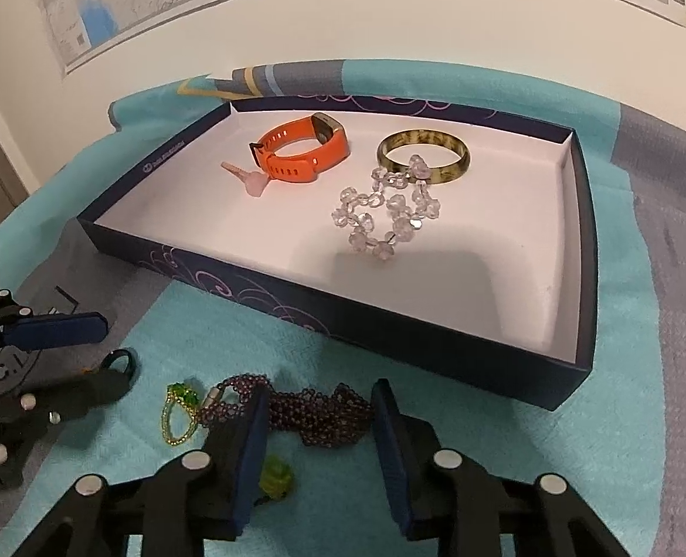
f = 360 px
If I'm looking through this camera, how far away is the spot at x=525, y=364?
[a] 10 centimetres
[b] 7 centimetres
=> [a]
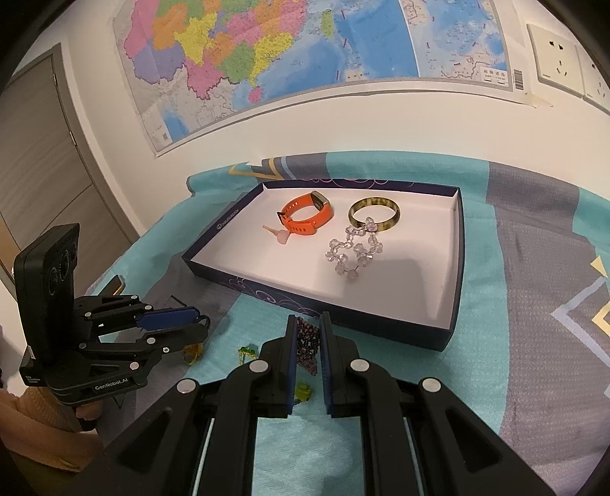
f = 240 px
If I'm looking through this camera, how far away is the spot at x=254, y=113?
[a] 58 centimetres
[b] 37 centimetres
=> [b]
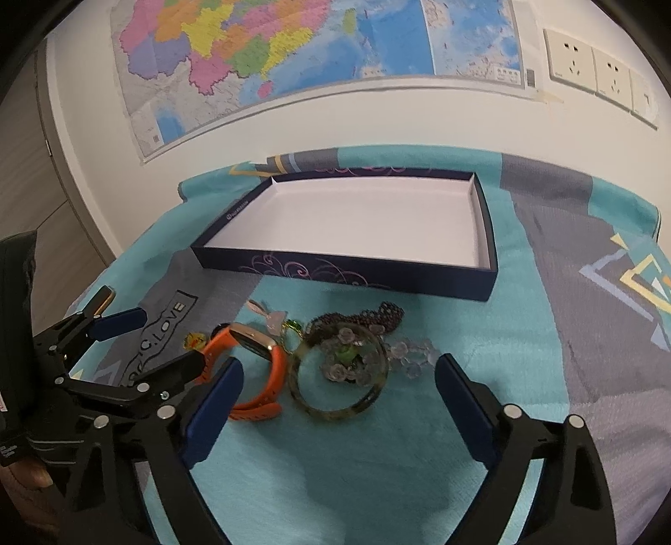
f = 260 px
If I'm looking through this camera, how far away is the spot at x=492, y=414?
[a] 6 centimetres
[b] 12 centimetres
=> [a]
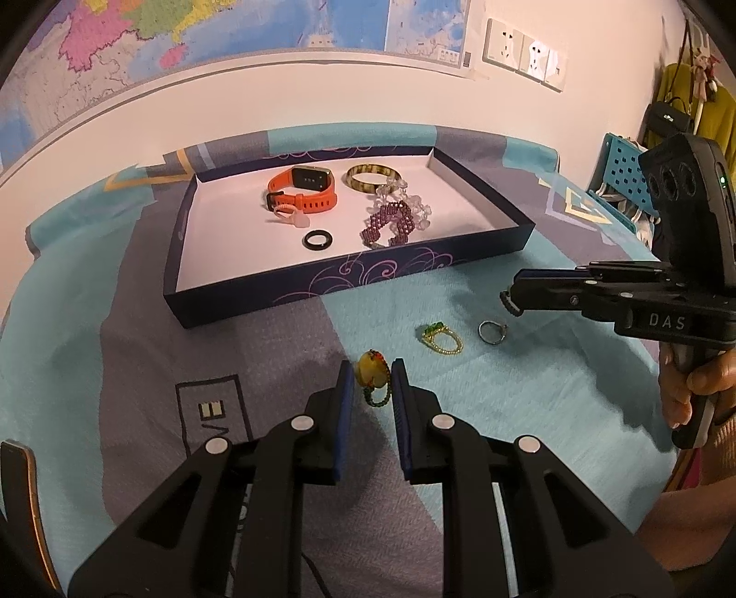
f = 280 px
If I'm looking through this camera, how far away is the spot at x=232, y=378?
[a] 142 centimetres
[b] 65 centimetres
[c] 30 centimetres
[d] 14 centimetres
=> [d]
